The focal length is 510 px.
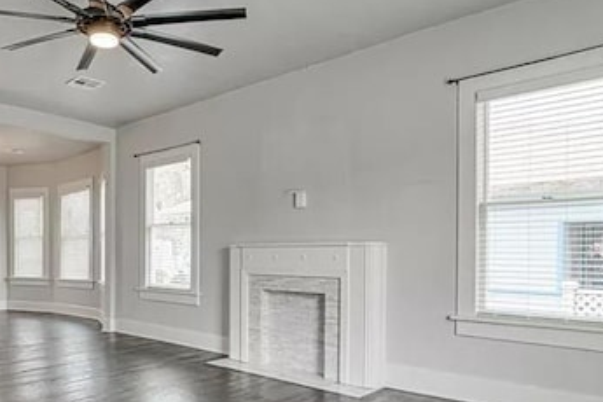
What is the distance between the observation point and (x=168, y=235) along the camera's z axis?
644cm

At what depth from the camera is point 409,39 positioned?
460 cm

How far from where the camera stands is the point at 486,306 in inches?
160

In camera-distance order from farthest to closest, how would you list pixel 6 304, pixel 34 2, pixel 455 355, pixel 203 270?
1. pixel 6 304
2. pixel 203 270
3. pixel 455 355
4. pixel 34 2

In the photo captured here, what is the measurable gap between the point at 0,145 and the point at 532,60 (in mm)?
7314

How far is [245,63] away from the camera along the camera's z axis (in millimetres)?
5034

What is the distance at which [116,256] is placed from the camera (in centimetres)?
692

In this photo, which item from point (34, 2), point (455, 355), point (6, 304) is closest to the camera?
point (34, 2)

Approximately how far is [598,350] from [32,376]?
14.3 feet

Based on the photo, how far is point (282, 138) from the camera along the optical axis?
5.39 metres

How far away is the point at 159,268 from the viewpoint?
21.3ft

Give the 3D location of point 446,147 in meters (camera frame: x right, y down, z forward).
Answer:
(1.08, -0.38, 4.35)

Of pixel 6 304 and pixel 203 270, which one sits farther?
pixel 6 304

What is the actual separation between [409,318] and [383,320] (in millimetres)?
211

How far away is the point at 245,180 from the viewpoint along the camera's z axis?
567 centimetres

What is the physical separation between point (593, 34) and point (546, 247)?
4.60 ft

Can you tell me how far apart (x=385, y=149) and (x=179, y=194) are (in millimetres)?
2831

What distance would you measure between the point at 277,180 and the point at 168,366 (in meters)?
2.19

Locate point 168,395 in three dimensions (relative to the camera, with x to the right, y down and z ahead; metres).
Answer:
(-1.04, 1.53, 3.76)

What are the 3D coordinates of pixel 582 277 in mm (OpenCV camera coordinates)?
(1820, 535, 3764)

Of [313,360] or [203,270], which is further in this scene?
[203,270]

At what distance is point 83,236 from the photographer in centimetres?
859
